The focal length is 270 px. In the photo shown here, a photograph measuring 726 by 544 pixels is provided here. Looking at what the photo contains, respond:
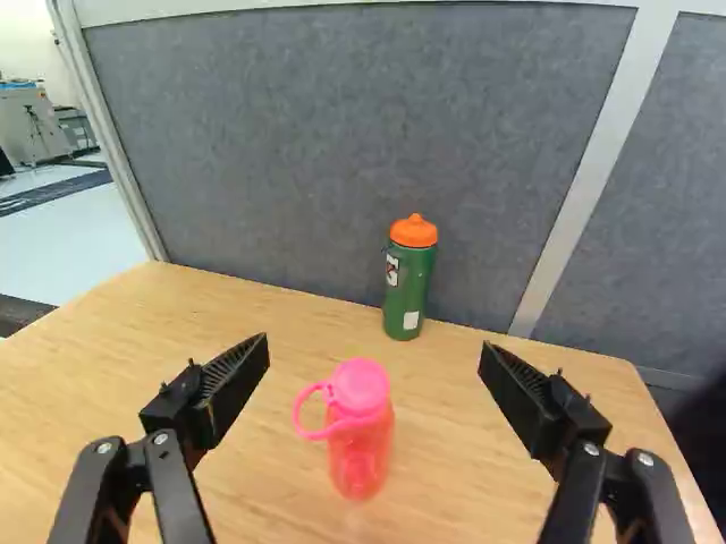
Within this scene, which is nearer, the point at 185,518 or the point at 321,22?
the point at 185,518

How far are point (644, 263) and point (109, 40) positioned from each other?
37.42 inches

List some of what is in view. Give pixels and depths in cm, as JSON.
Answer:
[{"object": "partition", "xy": [319, 136], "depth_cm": 43.6}, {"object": "tabletop", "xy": [465, 455], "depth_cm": 33.7}, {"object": "pink bottle", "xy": [361, 443], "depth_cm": 22.8}]

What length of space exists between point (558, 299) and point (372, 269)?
1.125 ft

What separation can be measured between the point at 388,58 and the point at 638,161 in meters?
0.35

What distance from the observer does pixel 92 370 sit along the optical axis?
16.22 inches

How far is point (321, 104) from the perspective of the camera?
40.9cm

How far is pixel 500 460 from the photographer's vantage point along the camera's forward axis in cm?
33.2

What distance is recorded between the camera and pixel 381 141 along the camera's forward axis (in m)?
0.41

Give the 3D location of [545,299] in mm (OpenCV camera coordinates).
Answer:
(309, 29, 481)

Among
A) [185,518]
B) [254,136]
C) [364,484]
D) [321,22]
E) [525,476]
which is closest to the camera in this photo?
[185,518]

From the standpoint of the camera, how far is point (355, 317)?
0.53 metres

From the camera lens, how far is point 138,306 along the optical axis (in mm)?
536

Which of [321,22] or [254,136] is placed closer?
[321,22]

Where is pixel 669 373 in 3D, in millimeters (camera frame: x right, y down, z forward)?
(563, 171, 493)

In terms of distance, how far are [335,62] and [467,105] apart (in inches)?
7.66

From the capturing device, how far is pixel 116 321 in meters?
0.50

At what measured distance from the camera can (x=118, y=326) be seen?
19.23 inches
